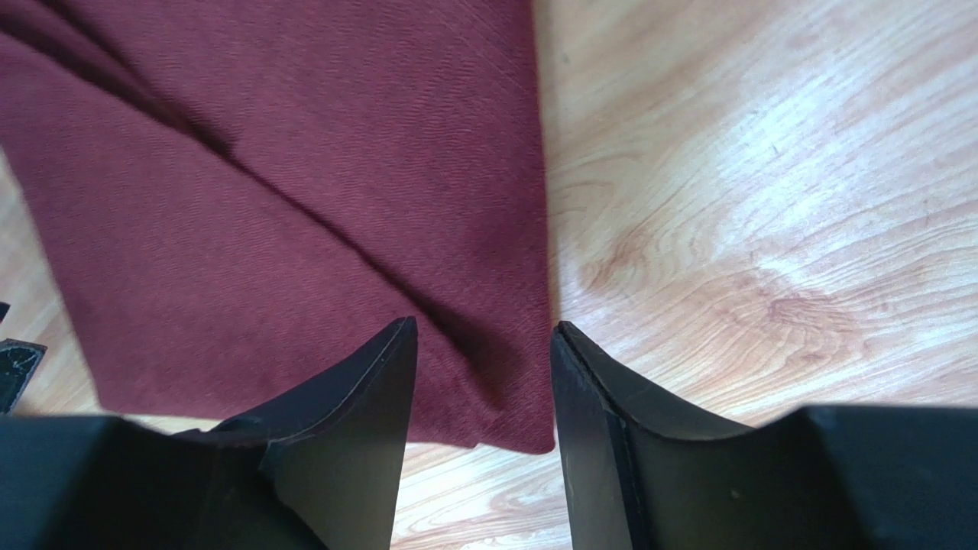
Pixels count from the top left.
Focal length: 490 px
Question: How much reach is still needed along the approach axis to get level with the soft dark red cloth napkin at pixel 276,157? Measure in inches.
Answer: 2.6 inches more.

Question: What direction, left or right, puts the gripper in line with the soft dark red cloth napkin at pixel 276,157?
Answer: Left, judging by the image.

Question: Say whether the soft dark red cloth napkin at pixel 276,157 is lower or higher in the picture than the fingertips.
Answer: In the picture, the soft dark red cloth napkin at pixel 276,157 appears higher than the fingertips.

